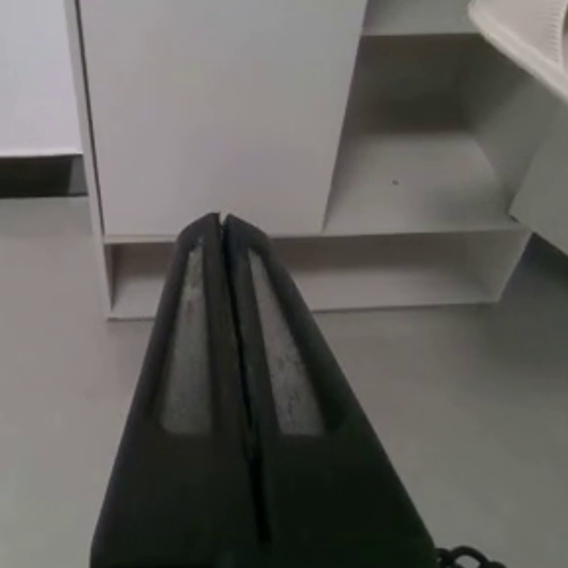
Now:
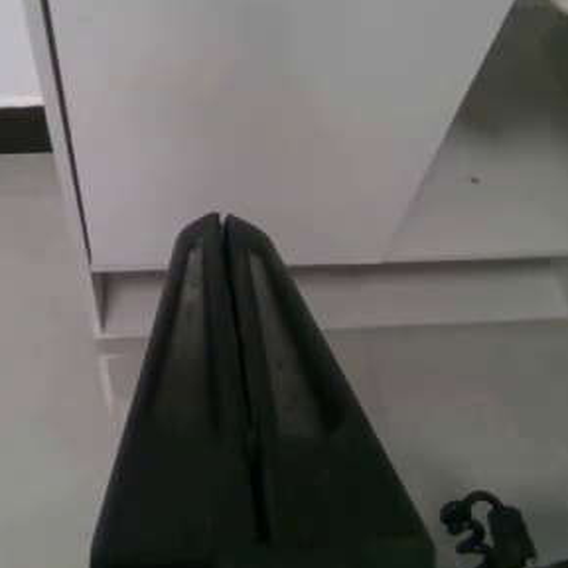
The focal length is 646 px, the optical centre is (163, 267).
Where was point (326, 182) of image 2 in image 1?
[270, 157]
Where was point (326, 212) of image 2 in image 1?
[274, 184]
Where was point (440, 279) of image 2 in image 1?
[382, 272]
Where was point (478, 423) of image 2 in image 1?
[418, 375]
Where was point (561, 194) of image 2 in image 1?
[458, 189]
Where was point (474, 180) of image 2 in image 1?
[392, 182]
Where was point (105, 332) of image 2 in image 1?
[115, 310]
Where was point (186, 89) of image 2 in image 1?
[169, 83]
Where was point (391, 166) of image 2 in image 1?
[314, 143]
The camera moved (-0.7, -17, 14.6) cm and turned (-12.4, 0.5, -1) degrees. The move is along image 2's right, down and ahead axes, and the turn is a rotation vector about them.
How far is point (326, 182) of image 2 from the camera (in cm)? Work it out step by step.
In image 1: (270, 157)
Lens distortion: small
Corrected for the turn = (270, 157) rotated by (12.4, -0.5, 1) degrees = (274, 7)
Disparity in y = 7 − 182 = -175 px
Pixels from centre = 7 − 267 = -260 px
Depth = (focal length × move down − pixels from centre × move ahead) / disparity = (646 × (-17) − (-260) × 14.6) / (-175) = (-10982 − (-3796)) / (-175) = -7186 / (-175) = 41.1 cm
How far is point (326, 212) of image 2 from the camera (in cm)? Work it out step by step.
In image 1: (274, 184)
Lens distortion: small
Corrected for the turn = (274, 184) rotated by (12.4, -0.5, 1) degrees = (277, 38)
Disparity in y = 38 − 212 = -174 px
Pixels from centre = 38 − 267 = -229 px
Depth = (focal length × move down − pixels from centre × move ahead) / disparity = (646 × (-17) − (-229) × 14.6) / (-174) = (-10982 − (-3343.4)) / (-174) = -7638.6 / (-174) = 43.9 cm
